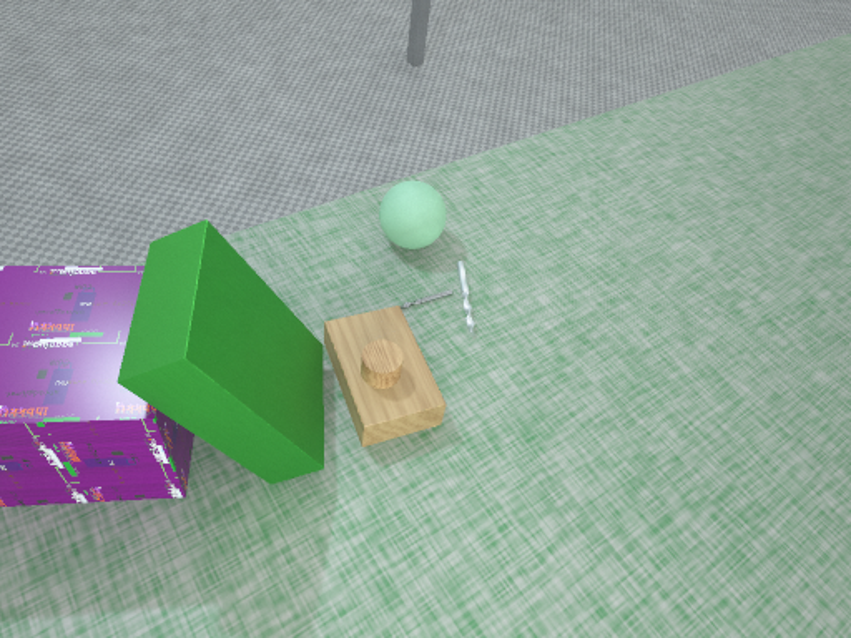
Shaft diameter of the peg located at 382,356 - 0.027 m
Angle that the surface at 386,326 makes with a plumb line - 90 deg
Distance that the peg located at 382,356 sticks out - 0.018 m
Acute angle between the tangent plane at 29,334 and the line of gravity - 90 deg
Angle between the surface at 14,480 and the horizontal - 90 deg
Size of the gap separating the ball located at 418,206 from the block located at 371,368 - 0.072 m
